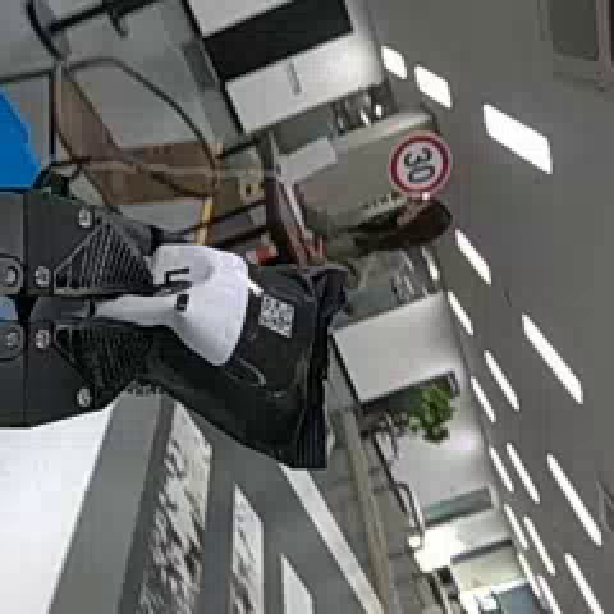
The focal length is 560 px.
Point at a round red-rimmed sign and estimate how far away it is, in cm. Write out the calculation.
Location: (420, 162)
Edges: (390, 165), (451, 165)
Span in pixels = 451 - 390 = 61 px
Physical span ~ 43.4 cm
Distance = focal length * physical span / span in pixels = 560 * 43.4 / 61 = 398.4 cm
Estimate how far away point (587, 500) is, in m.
5.837
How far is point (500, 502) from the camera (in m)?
8.400
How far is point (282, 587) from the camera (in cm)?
347.5
